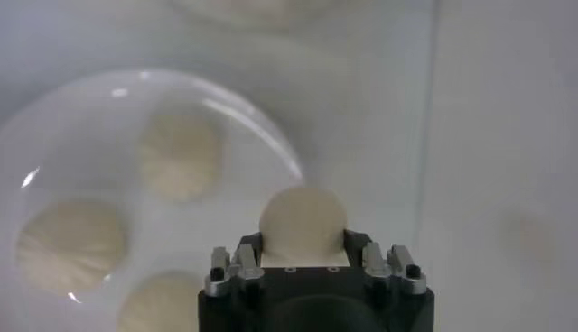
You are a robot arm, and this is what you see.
What's the distance to the spot at pixel 17,107 from the camera position?
Answer: about 265 mm
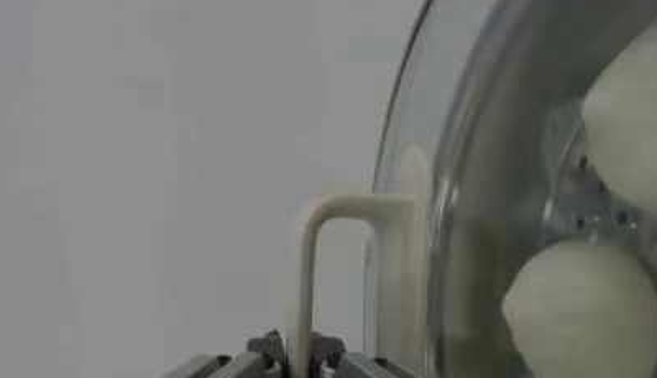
What's the distance to the spot at pixel 128,196 from the camera position?
Answer: about 452 mm
